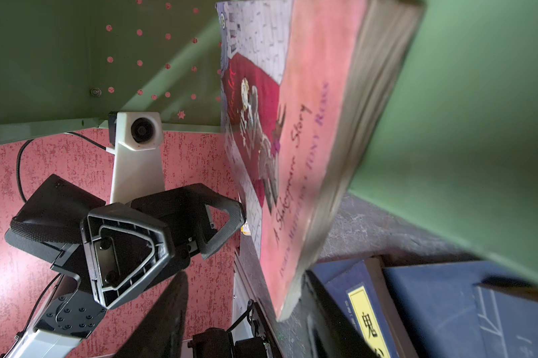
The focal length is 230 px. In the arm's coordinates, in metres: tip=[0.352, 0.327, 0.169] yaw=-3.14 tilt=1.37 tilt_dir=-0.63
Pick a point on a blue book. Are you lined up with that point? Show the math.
Blue book: pixel (432, 289)
Spot straight below the gripper: (484, 264)
Error right in the picture: about -0.029 m
Error up in the picture: about -0.023 m
Picture right, in the arm's axes = (cos(yaw), sin(yaw)) = (cos(-3.14), sin(-3.14)) = (-1.000, -0.002)
Picture up, in the arm's axes = (-sin(yaw), cos(yaw)) = (0.002, -1.000)
Move = error right * picture right + error up * picture up = -0.029 * (-1.000, -0.002) + (-0.023) * (0.002, -1.000) = (0.029, 0.023) m
New position = tip + move = (0.352, 0.327) + (0.029, 0.023) = (0.381, 0.350) m
Distance to move = sqrt(0.029^2 + 0.023^2) = 0.037 m
Lined up (within 0.02 m)? 0.037 >= 0.02, so no
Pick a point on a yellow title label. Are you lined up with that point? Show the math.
Yellow title label: pixel (368, 323)
Spot straight below the gripper: (484, 264)
Error right in the picture: about -0.073 m
Error up in the picture: about -0.061 m
Picture right, in the arm's axes = (cos(yaw), sin(yaw)) = (cos(-3.14), sin(-3.14)) = (-1.000, -0.002)
Picture up, in the arm's axes = (-sin(yaw), cos(yaw)) = (0.002, -1.000)
Move = error right * picture right + error up * picture up = -0.073 * (-1.000, -0.002) + (-0.061) * (0.002, -1.000) = (0.073, 0.061) m
New position = tip + move = (0.352, 0.327) + (0.073, 0.061) = (0.425, 0.388) m
Distance to move = sqrt(0.073^2 + 0.061^2) = 0.095 m
Lined up (within 0.02 m)? 0.095 >= 0.02, so no
